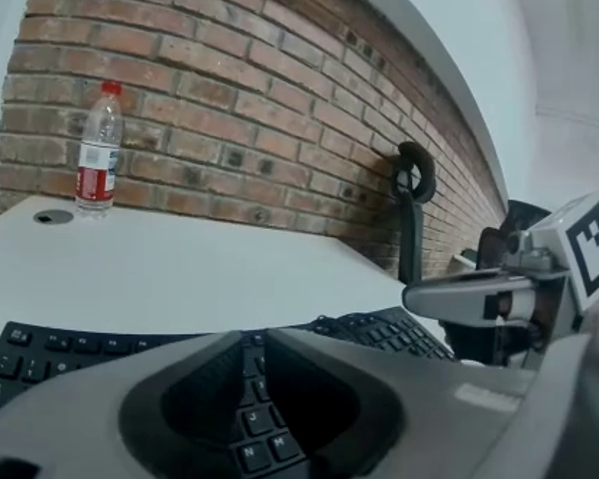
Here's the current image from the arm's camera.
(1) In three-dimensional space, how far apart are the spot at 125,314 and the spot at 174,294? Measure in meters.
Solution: about 0.060 m
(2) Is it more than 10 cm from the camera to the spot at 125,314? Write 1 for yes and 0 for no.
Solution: 1
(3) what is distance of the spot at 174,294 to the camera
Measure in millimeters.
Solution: about 209 mm
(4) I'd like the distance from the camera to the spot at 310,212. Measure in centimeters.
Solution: about 61.7 cm
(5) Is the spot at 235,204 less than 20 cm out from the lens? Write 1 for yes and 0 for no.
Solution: 0
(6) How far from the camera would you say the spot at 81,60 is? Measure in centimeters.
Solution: about 18.8 cm
